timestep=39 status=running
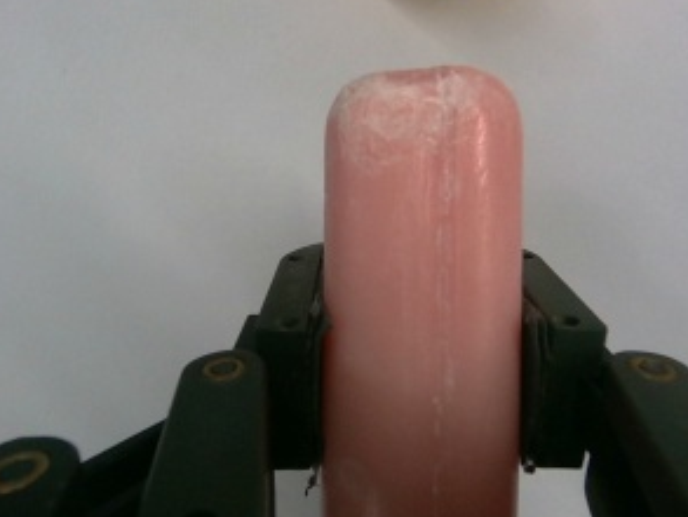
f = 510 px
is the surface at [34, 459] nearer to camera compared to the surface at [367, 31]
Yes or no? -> Yes
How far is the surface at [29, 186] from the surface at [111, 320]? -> 6.0 cm
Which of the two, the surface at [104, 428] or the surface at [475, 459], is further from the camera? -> The surface at [104, 428]
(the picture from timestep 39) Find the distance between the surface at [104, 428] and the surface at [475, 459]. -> 14.6 cm
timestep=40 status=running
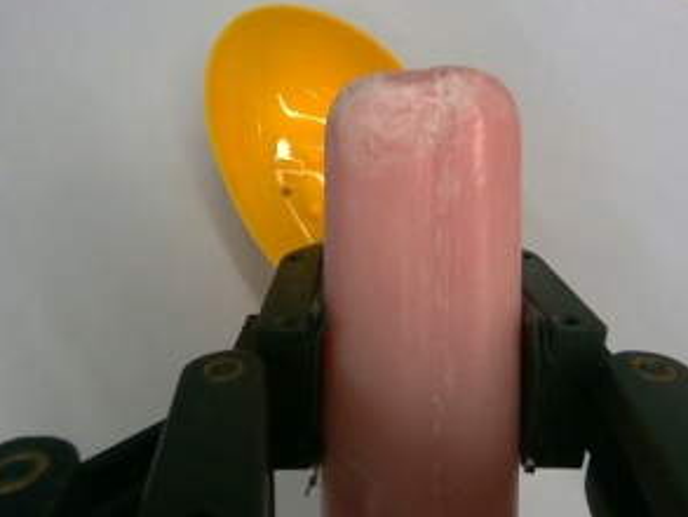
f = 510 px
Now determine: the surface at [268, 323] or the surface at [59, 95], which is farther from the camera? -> The surface at [59, 95]
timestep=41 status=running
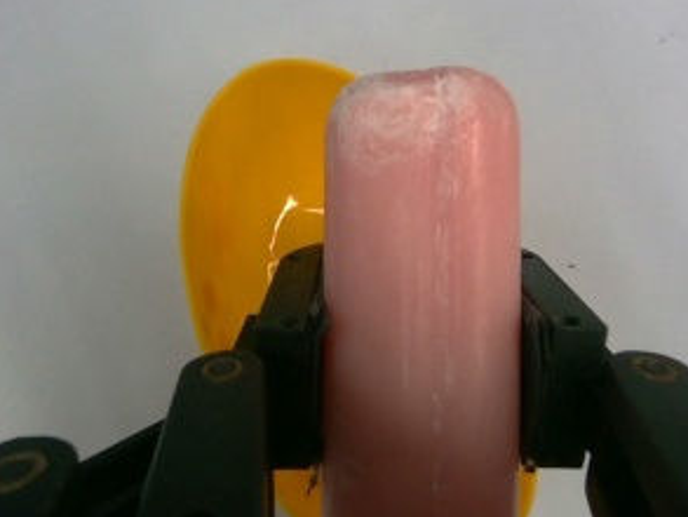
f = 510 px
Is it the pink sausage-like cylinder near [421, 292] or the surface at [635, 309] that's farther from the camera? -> The surface at [635, 309]
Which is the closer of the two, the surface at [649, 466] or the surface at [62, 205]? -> The surface at [649, 466]
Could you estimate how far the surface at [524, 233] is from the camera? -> 18.0 cm
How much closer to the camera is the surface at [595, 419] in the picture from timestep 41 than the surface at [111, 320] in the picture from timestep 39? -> 10.9 cm
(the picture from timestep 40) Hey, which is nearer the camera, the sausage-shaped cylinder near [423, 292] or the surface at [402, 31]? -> The sausage-shaped cylinder near [423, 292]
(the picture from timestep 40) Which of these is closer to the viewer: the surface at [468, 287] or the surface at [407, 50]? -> The surface at [468, 287]
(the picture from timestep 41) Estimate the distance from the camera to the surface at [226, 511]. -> 4.8 cm
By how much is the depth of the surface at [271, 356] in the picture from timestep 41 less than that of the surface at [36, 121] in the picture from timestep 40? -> 15.0 cm
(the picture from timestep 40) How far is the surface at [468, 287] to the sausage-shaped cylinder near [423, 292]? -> 0.6 cm
